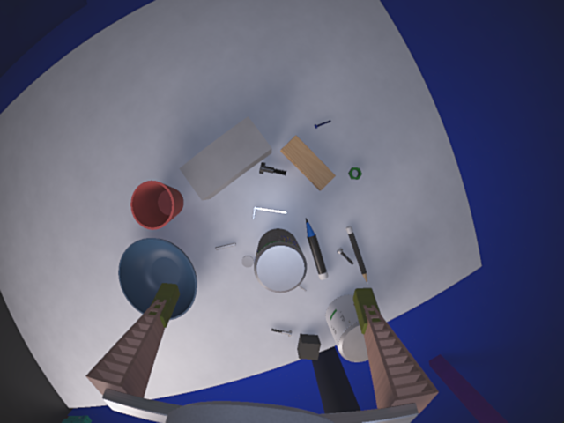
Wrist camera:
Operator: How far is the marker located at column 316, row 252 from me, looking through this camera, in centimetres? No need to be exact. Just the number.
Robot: 44
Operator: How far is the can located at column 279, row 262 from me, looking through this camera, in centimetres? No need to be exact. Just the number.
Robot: 33
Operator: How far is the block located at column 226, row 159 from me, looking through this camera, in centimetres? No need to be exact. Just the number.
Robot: 38
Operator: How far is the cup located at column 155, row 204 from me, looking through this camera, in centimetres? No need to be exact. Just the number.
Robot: 43
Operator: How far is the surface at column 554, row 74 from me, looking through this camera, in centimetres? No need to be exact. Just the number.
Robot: 125
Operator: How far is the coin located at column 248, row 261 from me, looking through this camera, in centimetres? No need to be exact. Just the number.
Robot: 45
